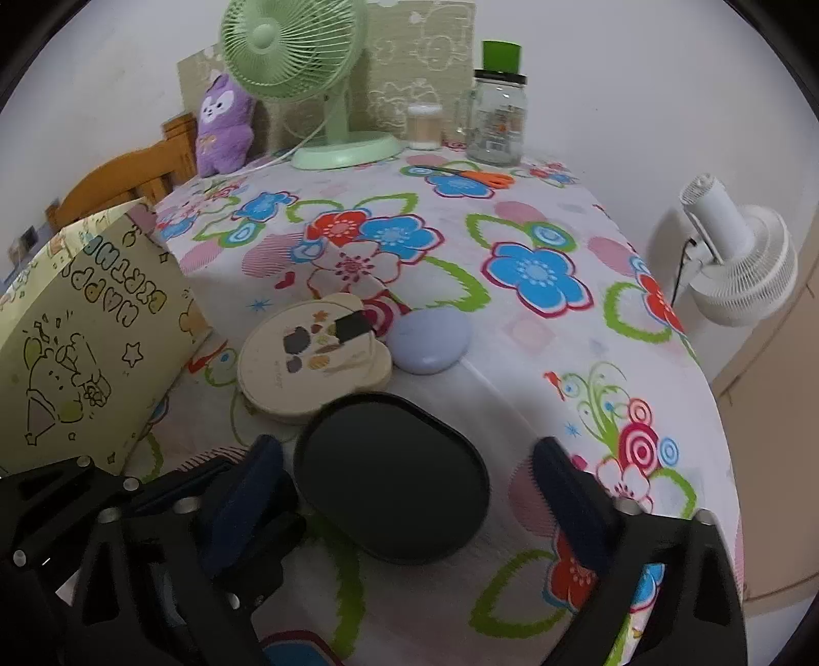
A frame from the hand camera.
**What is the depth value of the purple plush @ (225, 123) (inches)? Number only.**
14.6

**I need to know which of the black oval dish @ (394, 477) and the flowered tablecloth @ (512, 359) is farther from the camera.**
flowered tablecloth

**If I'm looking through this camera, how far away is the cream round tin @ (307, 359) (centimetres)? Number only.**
14.9

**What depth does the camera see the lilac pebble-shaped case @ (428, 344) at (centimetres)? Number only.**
15.3

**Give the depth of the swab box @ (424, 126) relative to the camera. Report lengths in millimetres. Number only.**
394

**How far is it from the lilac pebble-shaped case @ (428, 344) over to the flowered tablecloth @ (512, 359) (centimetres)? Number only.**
4.5

